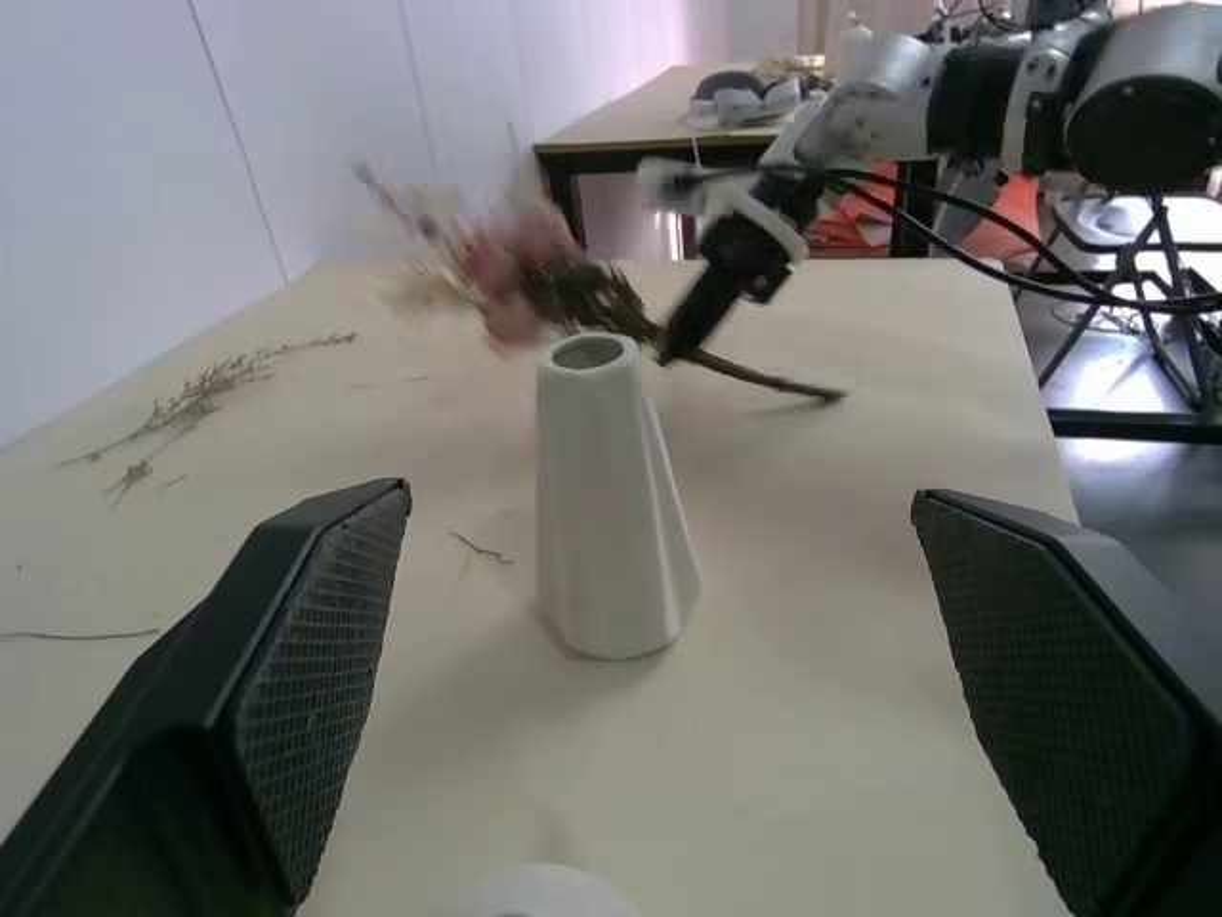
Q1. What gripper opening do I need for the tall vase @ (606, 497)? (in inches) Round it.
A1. 2

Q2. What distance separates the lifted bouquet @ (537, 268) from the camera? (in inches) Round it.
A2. 16

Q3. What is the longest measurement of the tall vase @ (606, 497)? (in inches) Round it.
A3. 6

